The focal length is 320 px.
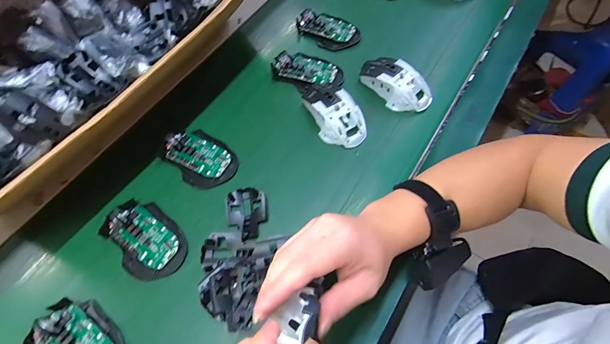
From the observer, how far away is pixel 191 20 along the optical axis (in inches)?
18.78

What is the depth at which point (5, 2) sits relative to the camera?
357mm

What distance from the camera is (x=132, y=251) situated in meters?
0.392

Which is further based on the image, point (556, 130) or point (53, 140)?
point (556, 130)

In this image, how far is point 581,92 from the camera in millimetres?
1138

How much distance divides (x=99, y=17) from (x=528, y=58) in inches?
58.68

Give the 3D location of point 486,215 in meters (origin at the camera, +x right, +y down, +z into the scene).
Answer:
(0.202, 0.048, 0.357)

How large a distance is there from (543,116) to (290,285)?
1.242 m

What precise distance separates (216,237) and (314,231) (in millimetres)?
168

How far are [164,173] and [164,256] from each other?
11.7cm

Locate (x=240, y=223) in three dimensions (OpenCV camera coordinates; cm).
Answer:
(-8.1, 6.5, 40.3)

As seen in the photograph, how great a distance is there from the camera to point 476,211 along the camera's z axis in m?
0.359

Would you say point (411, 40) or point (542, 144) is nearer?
point (542, 144)

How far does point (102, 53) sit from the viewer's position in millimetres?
397

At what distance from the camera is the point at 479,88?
482 millimetres

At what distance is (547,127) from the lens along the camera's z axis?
1.146 metres

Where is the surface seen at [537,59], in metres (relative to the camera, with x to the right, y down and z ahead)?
(0.938, -0.453, 1.287)

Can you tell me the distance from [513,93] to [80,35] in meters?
1.239

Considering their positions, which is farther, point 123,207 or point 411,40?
point 411,40

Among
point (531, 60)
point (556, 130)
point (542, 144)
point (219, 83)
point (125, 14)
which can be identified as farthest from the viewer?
point (531, 60)

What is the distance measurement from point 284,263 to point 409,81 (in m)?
0.339

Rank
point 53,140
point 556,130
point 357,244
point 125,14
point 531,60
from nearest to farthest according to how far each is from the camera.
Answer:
point 357,244
point 53,140
point 125,14
point 556,130
point 531,60

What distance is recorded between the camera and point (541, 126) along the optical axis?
45.44 inches
